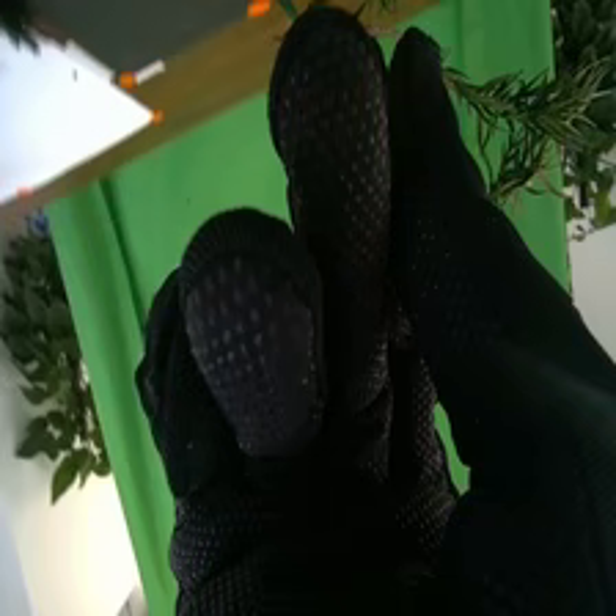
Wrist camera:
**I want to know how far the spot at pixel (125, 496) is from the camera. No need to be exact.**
The picture puts the spot at pixel (125, 496) at a depth of 134 centimetres.

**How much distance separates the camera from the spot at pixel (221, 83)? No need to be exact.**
The picture puts the spot at pixel (221, 83) at a depth of 32 centimetres.

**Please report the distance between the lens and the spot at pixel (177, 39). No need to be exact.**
From the lens, the spot at pixel (177, 39) is about 24 centimetres away.

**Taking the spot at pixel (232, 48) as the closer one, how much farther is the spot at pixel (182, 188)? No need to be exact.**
How much farther the spot at pixel (182, 188) is than the spot at pixel (232, 48) from the camera: 93 centimetres.

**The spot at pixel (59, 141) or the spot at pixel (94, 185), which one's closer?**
When the spot at pixel (94, 185) and the spot at pixel (59, 141) are compared by distance to the camera, the closer is the spot at pixel (59, 141).

